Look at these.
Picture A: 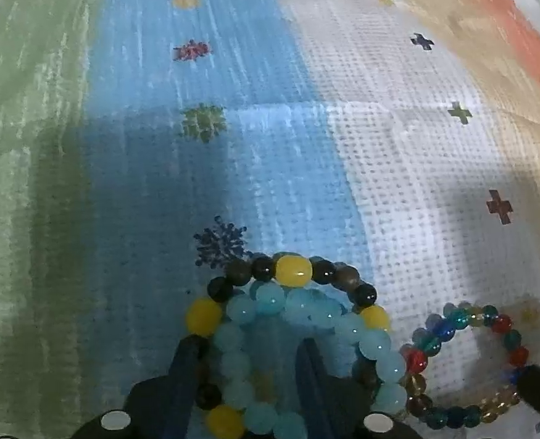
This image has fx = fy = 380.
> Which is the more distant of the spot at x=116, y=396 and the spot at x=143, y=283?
the spot at x=143, y=283
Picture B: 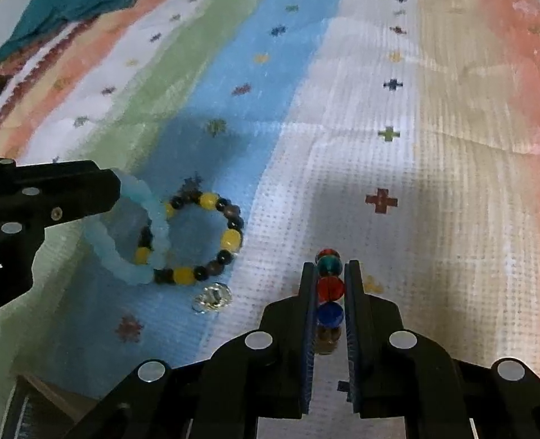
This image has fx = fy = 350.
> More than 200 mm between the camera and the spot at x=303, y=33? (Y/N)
Y
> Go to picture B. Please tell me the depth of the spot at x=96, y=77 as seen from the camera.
403 mm
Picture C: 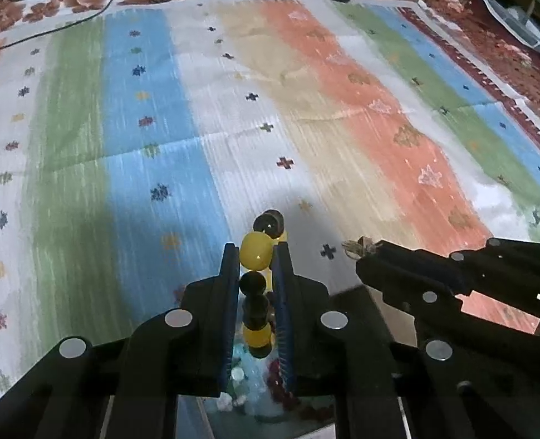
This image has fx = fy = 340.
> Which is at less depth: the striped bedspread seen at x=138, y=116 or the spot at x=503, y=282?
the spot at x=503, y=282
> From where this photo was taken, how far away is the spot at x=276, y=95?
444 mm
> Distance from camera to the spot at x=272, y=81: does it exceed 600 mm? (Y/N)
N
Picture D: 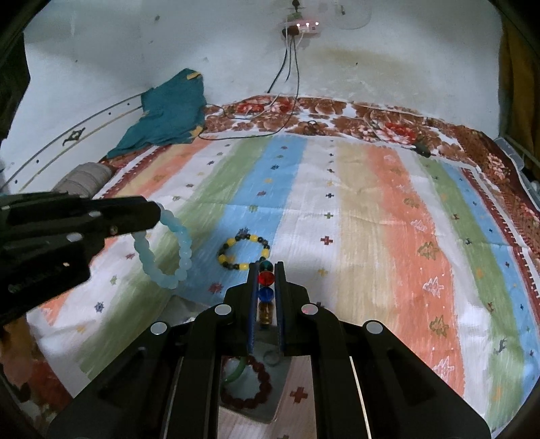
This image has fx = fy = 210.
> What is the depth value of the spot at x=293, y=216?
368 mm
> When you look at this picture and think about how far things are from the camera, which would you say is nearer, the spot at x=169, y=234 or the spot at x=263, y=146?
the spot at x=169, y=234
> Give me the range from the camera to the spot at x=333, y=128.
697 mm
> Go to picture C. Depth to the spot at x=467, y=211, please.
386 mm
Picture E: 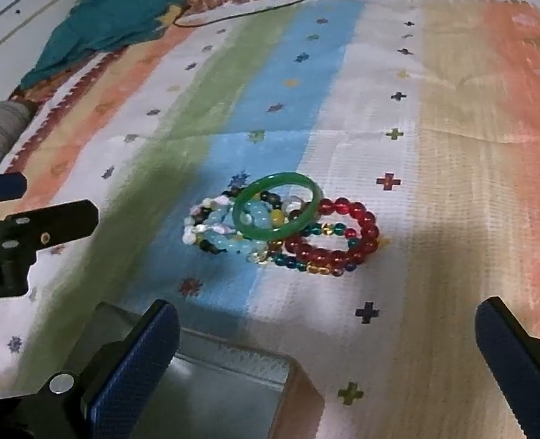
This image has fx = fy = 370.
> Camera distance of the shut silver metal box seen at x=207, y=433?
209 mm
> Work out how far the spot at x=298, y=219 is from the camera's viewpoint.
278 mm
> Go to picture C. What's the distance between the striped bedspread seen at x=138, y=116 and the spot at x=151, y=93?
49 mm
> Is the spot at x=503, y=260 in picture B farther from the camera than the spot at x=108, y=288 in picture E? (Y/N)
N
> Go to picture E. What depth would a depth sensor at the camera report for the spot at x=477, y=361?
187 mm
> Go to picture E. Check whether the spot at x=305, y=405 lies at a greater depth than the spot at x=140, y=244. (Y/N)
N
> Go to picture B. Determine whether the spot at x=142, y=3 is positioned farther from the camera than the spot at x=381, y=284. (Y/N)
Y
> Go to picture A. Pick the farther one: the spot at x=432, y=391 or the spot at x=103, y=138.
the spot at x=103, y=138
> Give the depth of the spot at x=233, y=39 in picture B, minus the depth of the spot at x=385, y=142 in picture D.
-245 mm
